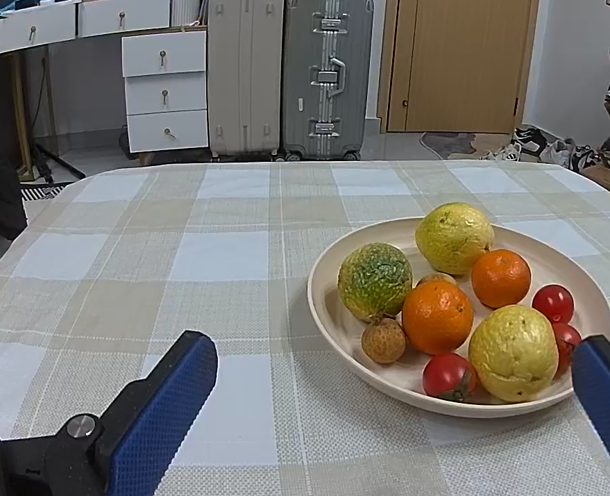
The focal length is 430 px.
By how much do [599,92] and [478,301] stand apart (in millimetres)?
2002

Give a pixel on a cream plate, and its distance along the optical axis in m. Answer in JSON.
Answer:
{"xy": [592, 304], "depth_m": 0.239}

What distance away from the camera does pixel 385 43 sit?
1.970 m

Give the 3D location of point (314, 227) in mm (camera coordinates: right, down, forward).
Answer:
(8, -18, 378)

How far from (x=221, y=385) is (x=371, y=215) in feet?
0.769

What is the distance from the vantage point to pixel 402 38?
1.956m

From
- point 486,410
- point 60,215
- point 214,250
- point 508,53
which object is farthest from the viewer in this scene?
point 508,53

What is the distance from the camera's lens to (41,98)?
178.7 cm

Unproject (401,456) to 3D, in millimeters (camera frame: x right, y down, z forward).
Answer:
(41, 99, 182)

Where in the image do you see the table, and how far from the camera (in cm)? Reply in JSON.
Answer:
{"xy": [210, 262], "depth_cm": 32.8}

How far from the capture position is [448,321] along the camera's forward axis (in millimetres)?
212

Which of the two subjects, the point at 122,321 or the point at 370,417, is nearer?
the point at 370,417

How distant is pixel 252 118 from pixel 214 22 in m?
0.413

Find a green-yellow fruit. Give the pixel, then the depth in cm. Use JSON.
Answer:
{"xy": [375, 281], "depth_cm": 23.8}

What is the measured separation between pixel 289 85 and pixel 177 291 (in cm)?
143.7

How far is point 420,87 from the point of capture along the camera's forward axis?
2.108 m

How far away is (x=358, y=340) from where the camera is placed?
9.80 inches

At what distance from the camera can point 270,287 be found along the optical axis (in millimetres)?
303

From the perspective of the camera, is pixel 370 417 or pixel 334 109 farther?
pixel 334 109

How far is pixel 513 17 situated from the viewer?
6.264ft
